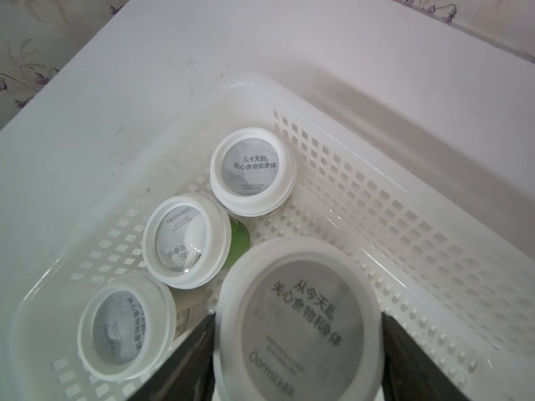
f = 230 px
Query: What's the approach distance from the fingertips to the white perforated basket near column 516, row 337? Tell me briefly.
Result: Estimated 1.7 inches.
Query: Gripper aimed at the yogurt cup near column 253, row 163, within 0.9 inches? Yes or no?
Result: no
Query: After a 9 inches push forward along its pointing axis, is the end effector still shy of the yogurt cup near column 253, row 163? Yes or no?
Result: no
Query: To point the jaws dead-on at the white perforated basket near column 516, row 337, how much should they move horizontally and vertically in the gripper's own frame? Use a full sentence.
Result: It's 6.4 inches to the right and 2.8 inches down in the gripper's frame.
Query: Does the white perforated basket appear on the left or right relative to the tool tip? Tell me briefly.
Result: Confirmed: right.
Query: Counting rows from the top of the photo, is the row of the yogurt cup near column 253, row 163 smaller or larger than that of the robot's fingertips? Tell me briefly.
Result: The row number is smaller for the yogurt cup near column 253, row 163.
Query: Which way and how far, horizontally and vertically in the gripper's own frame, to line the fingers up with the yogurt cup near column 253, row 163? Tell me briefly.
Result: You'd move 1.4 inches to the left and 1.2 inches up.
